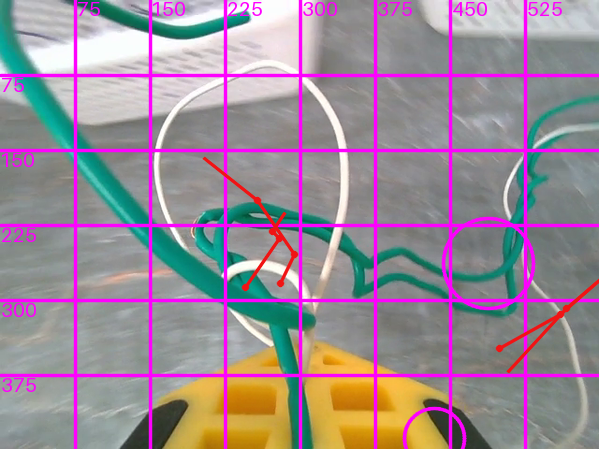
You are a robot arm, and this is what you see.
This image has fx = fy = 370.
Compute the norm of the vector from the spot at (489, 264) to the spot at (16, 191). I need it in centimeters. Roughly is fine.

~36 centimetres.

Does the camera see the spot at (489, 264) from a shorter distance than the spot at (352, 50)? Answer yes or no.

Yes.

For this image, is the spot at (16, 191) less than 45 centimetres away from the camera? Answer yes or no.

Yes.

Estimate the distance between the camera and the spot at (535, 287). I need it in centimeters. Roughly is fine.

~19 centimetres.

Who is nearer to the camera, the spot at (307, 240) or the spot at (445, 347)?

The spot at (445, 347).

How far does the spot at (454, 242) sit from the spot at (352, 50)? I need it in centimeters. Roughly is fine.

~16 centimetres.

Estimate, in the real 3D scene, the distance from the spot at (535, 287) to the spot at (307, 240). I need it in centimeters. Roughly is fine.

~13 centimetres.

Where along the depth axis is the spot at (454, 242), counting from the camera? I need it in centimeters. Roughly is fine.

~21 centimetres.

